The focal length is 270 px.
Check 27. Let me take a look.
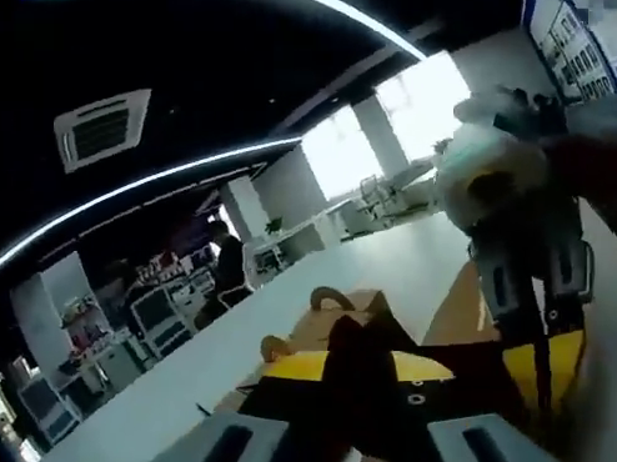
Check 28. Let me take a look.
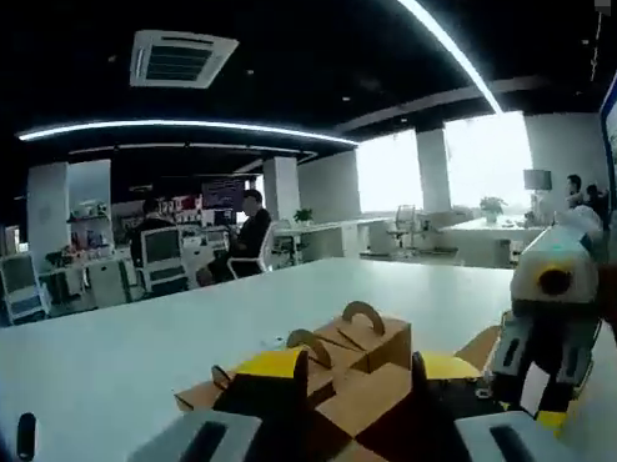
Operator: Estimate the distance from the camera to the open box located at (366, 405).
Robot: 0.2 m
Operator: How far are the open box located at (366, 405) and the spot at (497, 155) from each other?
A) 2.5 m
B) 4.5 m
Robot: B) 4.5 m
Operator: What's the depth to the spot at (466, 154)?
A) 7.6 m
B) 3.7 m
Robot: B) 3.7 m
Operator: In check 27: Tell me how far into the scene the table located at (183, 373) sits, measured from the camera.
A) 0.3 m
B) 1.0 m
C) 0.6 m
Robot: C) 0.6 m
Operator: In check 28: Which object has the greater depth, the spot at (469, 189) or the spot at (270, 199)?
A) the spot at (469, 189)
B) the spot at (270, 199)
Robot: B) the spot at (270, 199)
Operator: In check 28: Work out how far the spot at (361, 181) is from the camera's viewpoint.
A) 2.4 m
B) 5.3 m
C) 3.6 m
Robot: B) 5.3 m
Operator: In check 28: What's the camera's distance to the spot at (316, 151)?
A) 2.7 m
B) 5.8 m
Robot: B) 5.8 m
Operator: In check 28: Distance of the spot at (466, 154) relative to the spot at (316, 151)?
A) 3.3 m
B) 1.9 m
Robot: A) 3.3 m
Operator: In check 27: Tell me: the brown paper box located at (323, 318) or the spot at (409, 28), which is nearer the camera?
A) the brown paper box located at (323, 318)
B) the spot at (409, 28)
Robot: A) the brown paper box located at (323, 318)
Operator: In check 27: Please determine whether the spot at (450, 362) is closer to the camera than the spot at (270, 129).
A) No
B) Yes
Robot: B) Yes
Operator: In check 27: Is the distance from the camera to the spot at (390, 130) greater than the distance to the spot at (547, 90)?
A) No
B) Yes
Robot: B) Yes
